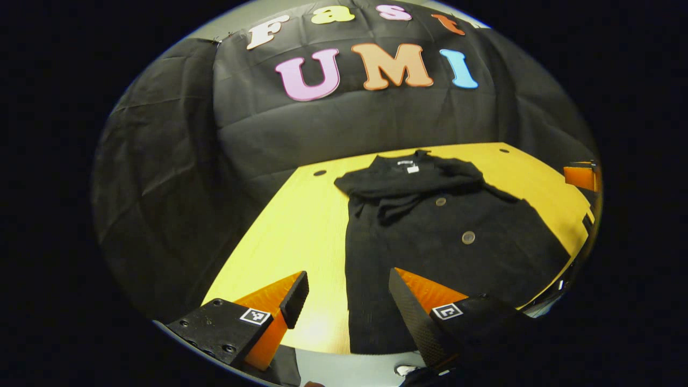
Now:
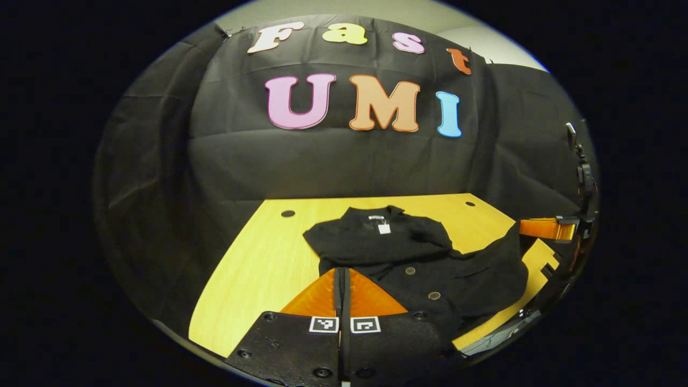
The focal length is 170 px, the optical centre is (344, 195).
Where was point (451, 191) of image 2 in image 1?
[483, 139]
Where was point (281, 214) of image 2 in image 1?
[313, 174]
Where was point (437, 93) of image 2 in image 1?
[441, 51]
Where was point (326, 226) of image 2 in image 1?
[356, 173]
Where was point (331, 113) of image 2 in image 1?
[344, 79]
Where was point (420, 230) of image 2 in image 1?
[446, 164]
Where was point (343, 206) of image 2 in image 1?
[372, 157]
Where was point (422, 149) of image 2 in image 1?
[442, 100]
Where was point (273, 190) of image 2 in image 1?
[304, 156]
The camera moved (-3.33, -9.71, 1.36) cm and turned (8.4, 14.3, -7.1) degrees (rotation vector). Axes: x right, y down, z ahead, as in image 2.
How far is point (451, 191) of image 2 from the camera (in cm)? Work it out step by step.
Match in image 1: (483, 139)
Lens distortion: too large to triangulate
Depth by eye ~ 79.7 cm
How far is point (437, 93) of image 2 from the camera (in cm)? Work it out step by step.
Match in image 1: (441, 51)
Lens distortion: too large to triangulate
Depth by eye ~ 58.8 cm
